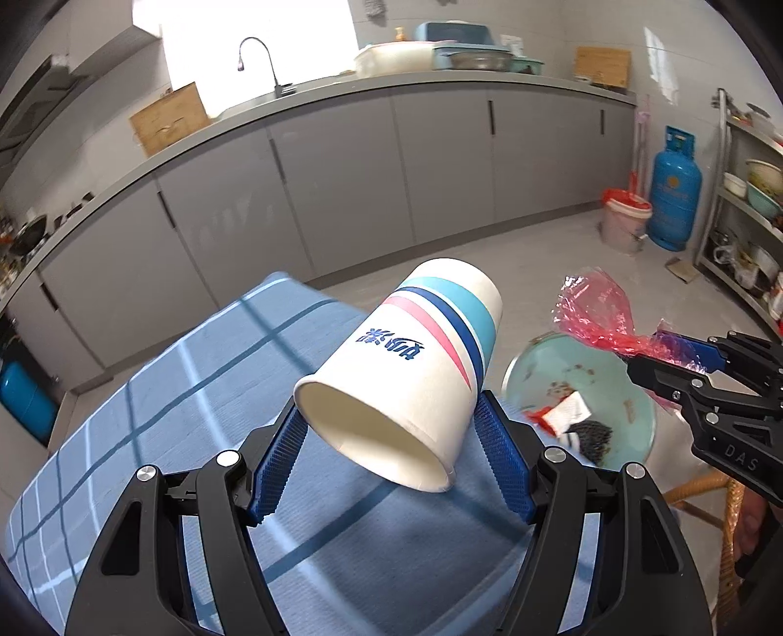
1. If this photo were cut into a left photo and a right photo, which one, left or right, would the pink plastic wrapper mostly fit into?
Right
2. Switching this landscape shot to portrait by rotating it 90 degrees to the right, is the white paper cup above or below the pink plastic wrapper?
Above
